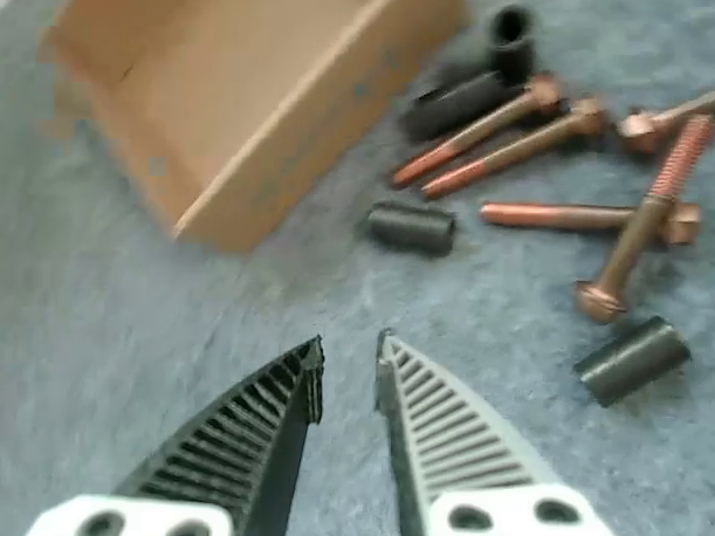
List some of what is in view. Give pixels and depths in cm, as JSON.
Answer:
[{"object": "box wall", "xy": [286, 143], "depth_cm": 21.3}, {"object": "open cardboard box", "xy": [248, 104], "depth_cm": 27.2}]

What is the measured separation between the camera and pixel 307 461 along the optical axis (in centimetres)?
23.6

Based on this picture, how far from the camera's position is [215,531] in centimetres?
7.0

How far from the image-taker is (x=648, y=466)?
0.19 metres

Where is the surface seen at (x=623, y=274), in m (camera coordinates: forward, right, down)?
(0.187, 0.093, 0.002)

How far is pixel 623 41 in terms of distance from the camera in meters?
0.21

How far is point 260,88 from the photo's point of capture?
271 mm

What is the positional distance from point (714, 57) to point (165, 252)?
259 mm

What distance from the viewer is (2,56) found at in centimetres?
36.1

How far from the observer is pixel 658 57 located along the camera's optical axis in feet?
0.66

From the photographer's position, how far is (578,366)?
190 mm

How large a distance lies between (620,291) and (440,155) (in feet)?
0.29

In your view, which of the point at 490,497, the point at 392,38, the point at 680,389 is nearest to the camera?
the point at 490,497

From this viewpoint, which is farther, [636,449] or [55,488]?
[55,488]

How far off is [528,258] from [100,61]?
251 mm

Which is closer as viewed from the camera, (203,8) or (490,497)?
(490,497)

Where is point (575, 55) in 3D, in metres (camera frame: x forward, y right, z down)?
(0.214, 0.087, -0.085)

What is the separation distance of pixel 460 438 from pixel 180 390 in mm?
206
